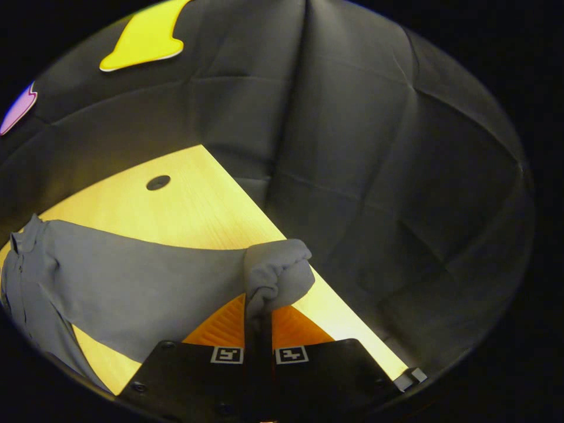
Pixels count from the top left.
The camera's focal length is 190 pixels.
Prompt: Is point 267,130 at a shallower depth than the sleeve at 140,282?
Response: nope

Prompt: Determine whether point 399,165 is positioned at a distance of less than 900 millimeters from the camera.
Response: yep

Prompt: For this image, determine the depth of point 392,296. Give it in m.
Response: Approximately 0.515 meters.

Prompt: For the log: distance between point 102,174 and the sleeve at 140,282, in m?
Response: Close to 0.381 meters.

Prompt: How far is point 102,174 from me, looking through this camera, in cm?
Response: It's roughly 30.3 centimeters from the lens.

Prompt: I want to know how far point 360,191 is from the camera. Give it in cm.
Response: Point 360,191 sits about 46.6 centimeters away.

